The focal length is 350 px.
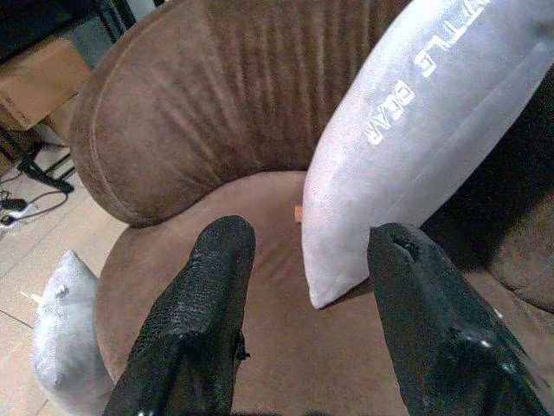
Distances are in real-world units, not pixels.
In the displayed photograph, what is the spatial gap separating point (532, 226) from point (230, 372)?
0.45 metres

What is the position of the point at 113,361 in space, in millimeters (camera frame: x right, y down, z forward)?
(-251, 232, 527)

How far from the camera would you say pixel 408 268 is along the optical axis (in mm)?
75

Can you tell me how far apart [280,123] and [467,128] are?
1.303 ft

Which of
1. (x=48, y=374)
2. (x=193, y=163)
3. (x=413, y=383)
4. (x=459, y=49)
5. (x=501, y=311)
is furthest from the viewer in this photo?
(x=193, y=163)

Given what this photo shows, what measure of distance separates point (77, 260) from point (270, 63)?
54.9cm

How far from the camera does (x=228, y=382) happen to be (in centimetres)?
7.0

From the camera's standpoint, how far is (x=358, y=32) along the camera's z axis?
0.55 meters

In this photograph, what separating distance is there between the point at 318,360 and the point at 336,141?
26.5 centimetres

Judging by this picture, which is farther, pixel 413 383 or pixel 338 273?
pixel 338 273

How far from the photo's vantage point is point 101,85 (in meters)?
0.61

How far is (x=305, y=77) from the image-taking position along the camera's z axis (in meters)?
0.61

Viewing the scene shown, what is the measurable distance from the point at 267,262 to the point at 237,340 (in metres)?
0.47

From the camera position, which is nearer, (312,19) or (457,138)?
(457,138)

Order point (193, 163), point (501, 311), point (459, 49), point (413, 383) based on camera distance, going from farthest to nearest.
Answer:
point (193, 163)
point (501, 311)
point (459, 49)
point (413, 383)

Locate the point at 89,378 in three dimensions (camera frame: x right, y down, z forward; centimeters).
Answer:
(-32.5, 29.1, 59.6)

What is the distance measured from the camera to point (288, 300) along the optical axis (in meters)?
0.49

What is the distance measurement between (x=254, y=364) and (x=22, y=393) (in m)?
0.86

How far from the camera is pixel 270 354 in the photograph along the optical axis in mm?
449

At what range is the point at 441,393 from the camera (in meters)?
0.06

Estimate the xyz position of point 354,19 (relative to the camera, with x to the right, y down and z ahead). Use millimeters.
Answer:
(118, -296, 548)

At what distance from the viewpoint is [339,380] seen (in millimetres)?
412

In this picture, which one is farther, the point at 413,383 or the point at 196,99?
the point at 196,99
